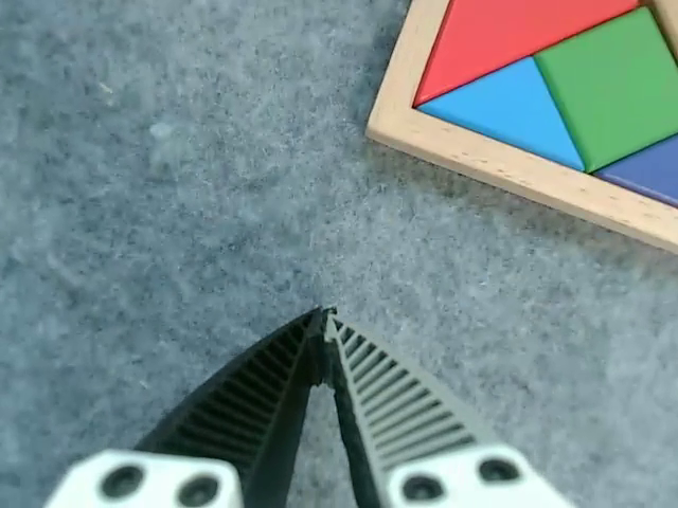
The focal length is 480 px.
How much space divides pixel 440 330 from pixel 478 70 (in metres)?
0.071

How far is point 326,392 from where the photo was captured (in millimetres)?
129

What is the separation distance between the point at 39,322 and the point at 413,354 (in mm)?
101

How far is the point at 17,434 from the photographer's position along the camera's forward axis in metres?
0.126

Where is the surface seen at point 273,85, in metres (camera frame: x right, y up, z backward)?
(-0.018, 0.047, -0.134)

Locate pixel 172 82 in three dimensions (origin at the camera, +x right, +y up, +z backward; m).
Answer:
(-0.046, 0.047, -0.133)

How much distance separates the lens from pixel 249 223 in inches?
5.19

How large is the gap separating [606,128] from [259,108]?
9.4cm

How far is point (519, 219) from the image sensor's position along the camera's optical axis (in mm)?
135

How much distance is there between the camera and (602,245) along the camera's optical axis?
13.6cm

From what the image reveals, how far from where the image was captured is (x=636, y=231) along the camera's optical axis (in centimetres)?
13.0

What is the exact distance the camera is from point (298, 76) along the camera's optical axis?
0.135 meters

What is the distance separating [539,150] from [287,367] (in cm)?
8.6

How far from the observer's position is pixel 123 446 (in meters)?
0.127

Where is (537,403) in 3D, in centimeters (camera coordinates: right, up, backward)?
(5.5, -4.2, -13.3)

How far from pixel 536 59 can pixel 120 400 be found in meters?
0.144

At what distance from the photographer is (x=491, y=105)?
0.128 m
